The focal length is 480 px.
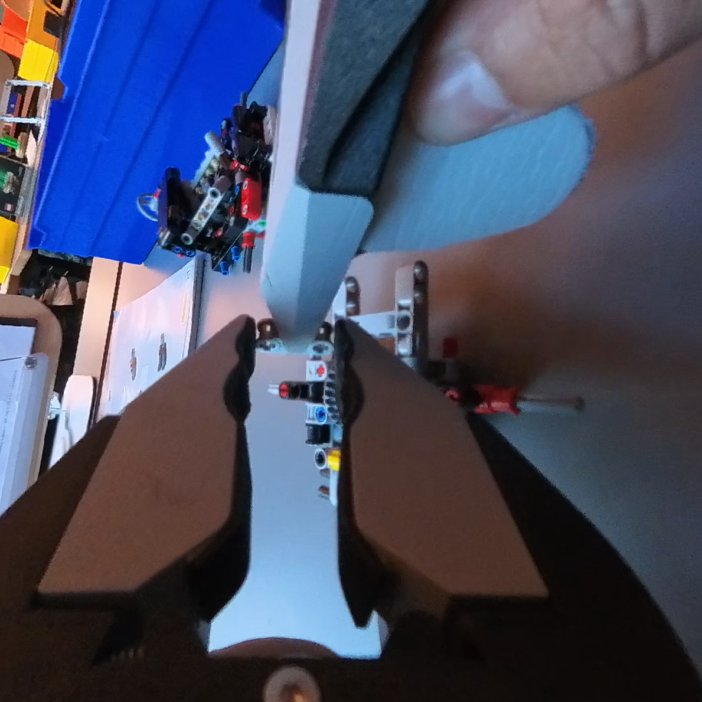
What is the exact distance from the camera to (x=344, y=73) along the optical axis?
0.065 metres

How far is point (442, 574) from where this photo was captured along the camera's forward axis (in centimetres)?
6.7

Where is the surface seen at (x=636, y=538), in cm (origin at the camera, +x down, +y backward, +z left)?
(4.4, -11.9, -6.6)

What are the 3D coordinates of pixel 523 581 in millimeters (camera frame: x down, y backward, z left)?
(32, -67, -23)

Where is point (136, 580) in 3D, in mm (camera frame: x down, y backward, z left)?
(32, -61, 30)

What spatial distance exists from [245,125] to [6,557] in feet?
0.841

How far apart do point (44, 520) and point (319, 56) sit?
0.257 ft

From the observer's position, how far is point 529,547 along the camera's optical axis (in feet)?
0.236

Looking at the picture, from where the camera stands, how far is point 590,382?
13.4 centimetres

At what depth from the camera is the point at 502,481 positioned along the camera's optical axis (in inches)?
3.27

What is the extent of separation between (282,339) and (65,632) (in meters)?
0.089

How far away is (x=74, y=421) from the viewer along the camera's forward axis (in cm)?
55.7

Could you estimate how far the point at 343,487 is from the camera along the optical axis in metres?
0.079

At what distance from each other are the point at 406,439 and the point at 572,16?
0.217 ft

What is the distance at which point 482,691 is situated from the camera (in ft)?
0.168

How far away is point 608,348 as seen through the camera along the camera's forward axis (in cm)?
13.2
